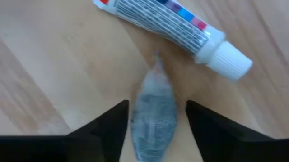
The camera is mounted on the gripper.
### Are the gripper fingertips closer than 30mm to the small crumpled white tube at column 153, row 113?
Yep.

